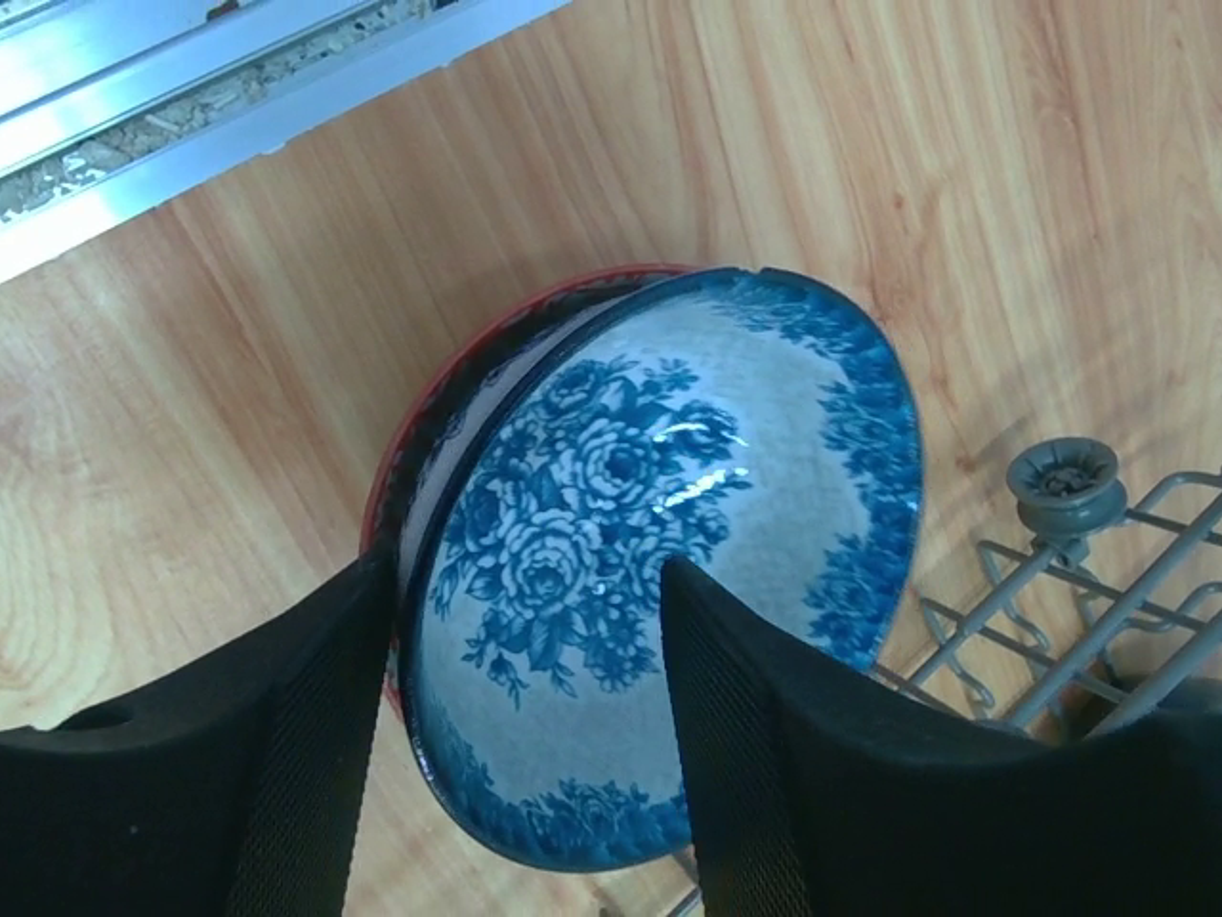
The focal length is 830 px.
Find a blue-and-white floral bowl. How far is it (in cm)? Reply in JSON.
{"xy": [705, 438], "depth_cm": 19.4}
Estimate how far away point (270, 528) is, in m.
0.197
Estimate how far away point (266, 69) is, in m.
0.190
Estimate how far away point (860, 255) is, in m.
0.238
